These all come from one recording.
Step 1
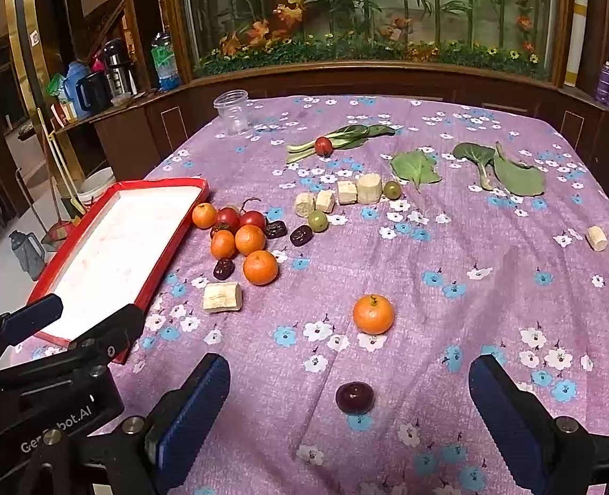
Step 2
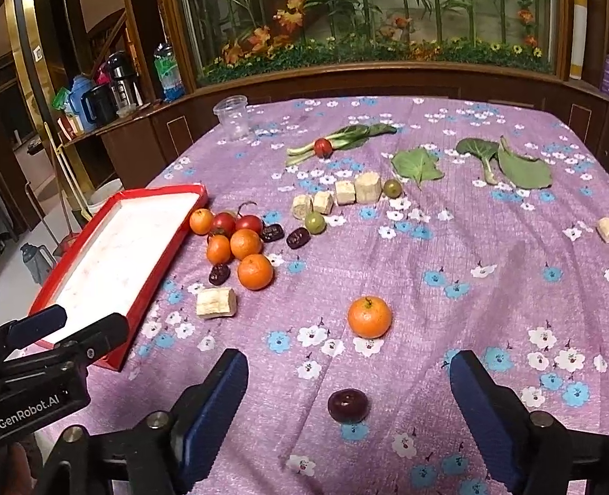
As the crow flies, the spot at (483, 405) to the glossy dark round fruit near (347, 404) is 145 mm.
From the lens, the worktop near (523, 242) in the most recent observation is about 305 mm away.
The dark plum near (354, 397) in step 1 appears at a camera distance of 216 mm.
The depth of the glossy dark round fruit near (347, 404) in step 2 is 202 mm.
